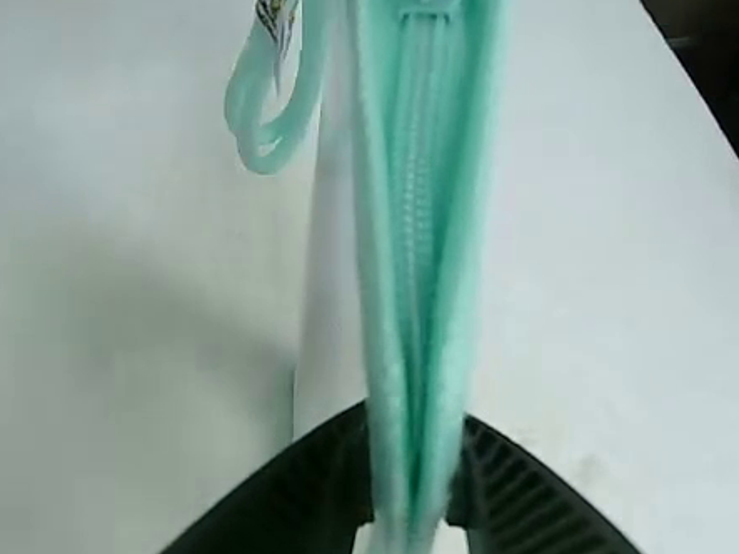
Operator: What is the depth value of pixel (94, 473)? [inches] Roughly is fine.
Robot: 10 inches
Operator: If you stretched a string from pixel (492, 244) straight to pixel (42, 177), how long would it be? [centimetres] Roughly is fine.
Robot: 18 centimetres
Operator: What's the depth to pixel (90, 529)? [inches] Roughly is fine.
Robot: 10 inches
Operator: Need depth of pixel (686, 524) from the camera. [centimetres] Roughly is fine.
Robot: 32 centimetres
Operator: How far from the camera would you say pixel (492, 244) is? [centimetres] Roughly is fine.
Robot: 34 centimetres
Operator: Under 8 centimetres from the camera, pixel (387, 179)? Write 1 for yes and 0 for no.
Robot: 0
